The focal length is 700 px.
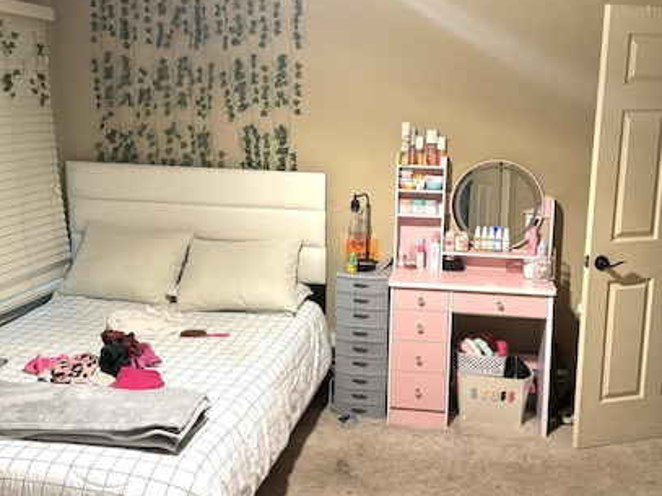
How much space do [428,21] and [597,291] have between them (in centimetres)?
166

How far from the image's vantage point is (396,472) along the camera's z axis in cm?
321

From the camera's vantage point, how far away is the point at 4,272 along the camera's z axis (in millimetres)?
3691

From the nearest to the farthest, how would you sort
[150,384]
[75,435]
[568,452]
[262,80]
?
[75,435] < [150,384] < [568,452] < [262,80]

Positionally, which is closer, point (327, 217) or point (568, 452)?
point (568, 452)

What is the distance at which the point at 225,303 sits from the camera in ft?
12.0

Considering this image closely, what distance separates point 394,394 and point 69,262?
6.75 feet

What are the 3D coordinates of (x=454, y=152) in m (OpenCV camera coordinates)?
(0.68, -0.53, 3.82)

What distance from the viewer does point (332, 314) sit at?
13.4 feet

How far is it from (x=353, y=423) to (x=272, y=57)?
6.69 ft

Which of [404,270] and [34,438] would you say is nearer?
[34,438]

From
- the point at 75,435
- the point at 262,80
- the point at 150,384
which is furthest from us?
the point at 262,80

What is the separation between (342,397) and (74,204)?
6.37ft

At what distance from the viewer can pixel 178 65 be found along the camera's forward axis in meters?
4.04

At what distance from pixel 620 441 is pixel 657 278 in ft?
2.72

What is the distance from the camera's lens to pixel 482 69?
3.71 metres

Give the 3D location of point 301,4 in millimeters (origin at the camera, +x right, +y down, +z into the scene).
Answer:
(-159, -1341, 3838)

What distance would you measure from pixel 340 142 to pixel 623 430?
2.10m

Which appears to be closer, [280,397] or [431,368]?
[280,397]

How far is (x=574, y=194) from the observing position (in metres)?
3.75

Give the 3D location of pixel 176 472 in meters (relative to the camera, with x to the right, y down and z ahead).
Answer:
(-0.46, 0.67, 2.15)

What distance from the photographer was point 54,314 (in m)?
3.68

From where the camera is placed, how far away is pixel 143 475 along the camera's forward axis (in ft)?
6.95
